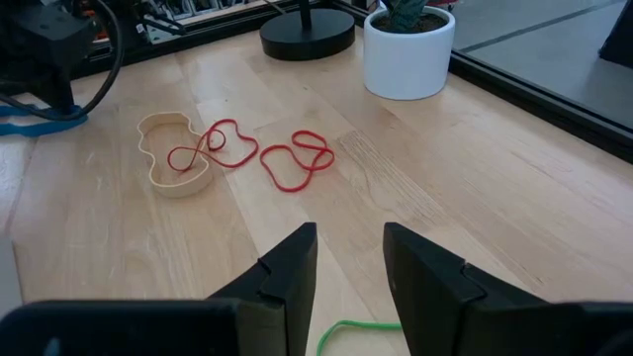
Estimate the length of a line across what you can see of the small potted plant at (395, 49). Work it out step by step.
Actual span ≈ 9.1 cm
Opposite edges: (364, 49), (450, 49)
Span in the image = 450 - 364 = 86 px
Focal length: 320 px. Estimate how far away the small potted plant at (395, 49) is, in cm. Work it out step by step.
Depth = focal length · actual span / span in the image = 320 · 9.1 / 86 = 33.9 cm
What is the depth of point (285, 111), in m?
0.375
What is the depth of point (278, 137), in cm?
33.9
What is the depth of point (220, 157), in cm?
32.3
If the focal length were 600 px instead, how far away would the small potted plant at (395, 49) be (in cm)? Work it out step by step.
Depth = focal length · actual span / span in the image = 600 · 9.1 / 86 = 63.5 cm
